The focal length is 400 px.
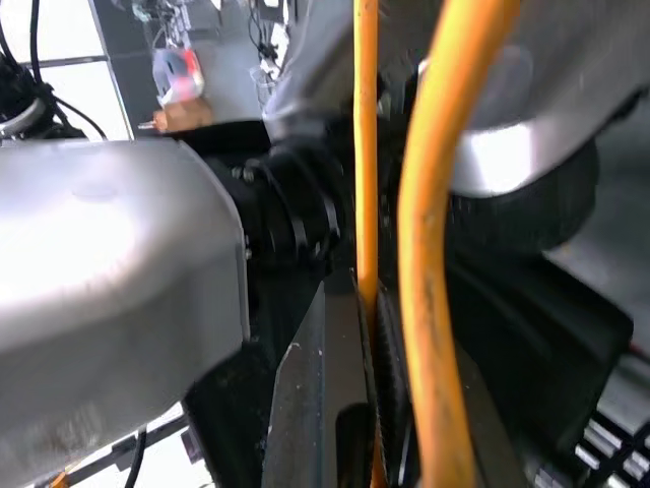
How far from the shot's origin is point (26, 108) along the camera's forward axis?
1.102ft

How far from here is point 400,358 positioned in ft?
0.218

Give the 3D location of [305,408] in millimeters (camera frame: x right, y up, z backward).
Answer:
(-3, -26, -63)

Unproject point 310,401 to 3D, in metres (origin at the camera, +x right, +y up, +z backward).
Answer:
(-0.002, -0.025, -0.063)

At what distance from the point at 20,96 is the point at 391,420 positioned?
404 millimetres

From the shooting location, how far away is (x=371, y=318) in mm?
82

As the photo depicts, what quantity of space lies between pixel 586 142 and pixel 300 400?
0.250 metres

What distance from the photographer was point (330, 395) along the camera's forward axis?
61 mm

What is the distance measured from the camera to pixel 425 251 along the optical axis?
56 mm

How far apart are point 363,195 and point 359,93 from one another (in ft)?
0.075

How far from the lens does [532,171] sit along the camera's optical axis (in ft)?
0.766

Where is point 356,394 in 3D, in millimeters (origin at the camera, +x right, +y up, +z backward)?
(5, -23, -61)

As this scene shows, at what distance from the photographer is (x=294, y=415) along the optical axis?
0.205 feet

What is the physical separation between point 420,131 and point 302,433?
0.156 feet

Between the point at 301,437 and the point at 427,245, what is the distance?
0.112 ft

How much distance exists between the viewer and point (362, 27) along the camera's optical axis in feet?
0.263

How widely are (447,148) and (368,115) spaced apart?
0.035 m

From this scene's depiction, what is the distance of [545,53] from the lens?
0.722 feet
